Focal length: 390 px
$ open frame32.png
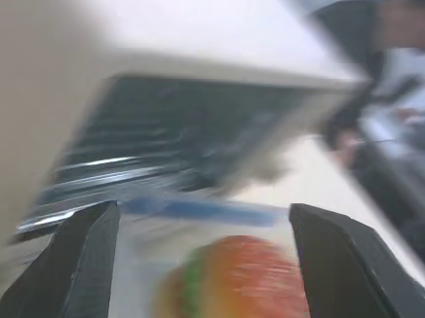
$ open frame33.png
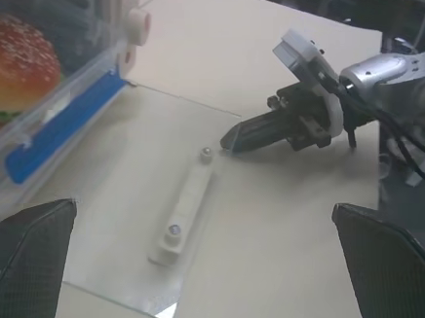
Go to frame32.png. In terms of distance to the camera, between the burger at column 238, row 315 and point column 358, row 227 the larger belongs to the burger at column 238, row 315.
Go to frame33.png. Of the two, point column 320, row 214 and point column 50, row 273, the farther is point column 320, row 214.
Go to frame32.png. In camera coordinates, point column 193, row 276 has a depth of 23.8 centimetres.
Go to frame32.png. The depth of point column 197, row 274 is 23.7 centimetres.
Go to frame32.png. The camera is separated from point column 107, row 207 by 8.9 centimetres.
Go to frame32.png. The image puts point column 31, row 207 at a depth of 14.7 centimetres.
